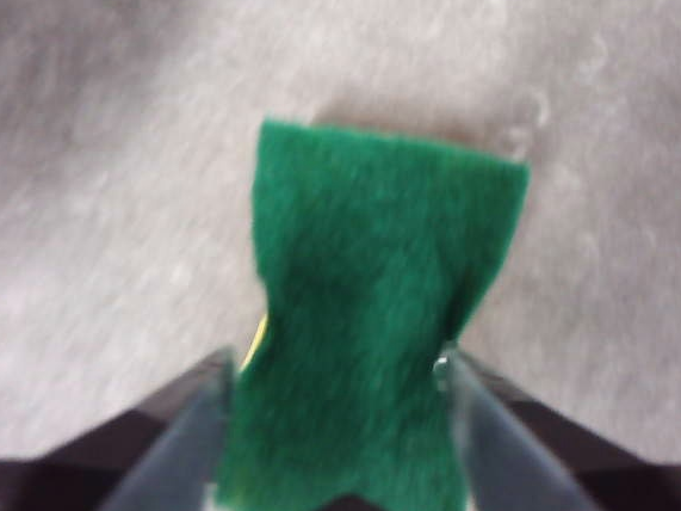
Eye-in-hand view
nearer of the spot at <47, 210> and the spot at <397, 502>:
The spot at <397, 502>.
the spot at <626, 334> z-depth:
6in.
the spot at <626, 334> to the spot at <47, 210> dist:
7in.
